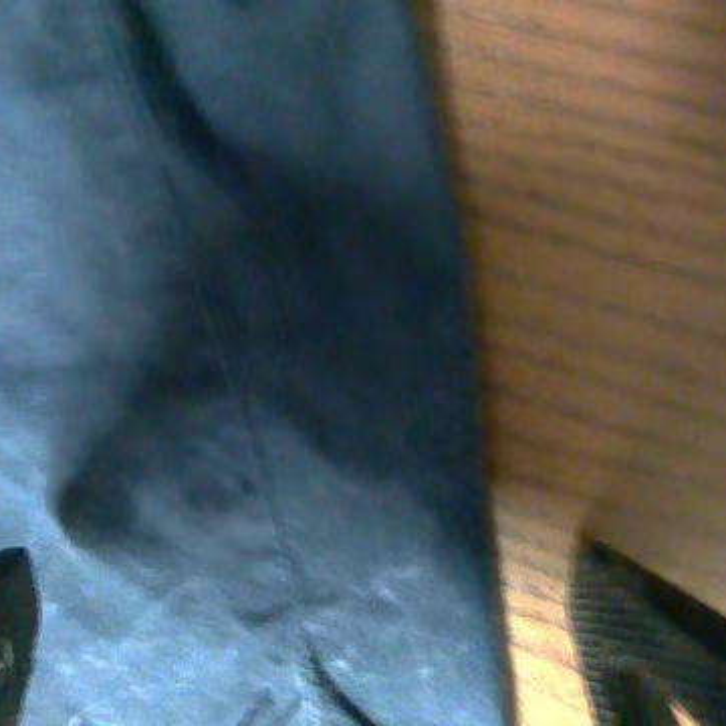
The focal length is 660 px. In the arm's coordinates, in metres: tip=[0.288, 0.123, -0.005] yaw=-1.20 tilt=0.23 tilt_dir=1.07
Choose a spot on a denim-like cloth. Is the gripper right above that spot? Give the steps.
Denim-like cloth: at (65, 309)
Spot straight below the gripper: (304, 571)
Offset right in the image ≈ -0.037 m
Offset up in the image ≈ 0.039 m
Image right, in the arm's axes = (cos(yaw), sin(yaw)) = (cos(-1.20), sin(-1.20)) = (0.362, -0.932)
Image up, in the arm's axes = (-sin(yaw), cos(yaw)) = (0.932, 0.362)
Move = offset right * image right + offset up * image up = -0.037 * (0.362, -0.932) + 0.039 * (0.932, 0.362) = (0.023, 0.049) m
New position = tip + move = (0.288, 0.123) + (0.023, 0.049) = (0.311, 0.172) m
Distance to move = sqrt(0.023^2 + 0.049^2) = 0.054 m
Lined up (within 0.02 m)? 0.054 >= 0.02, so no
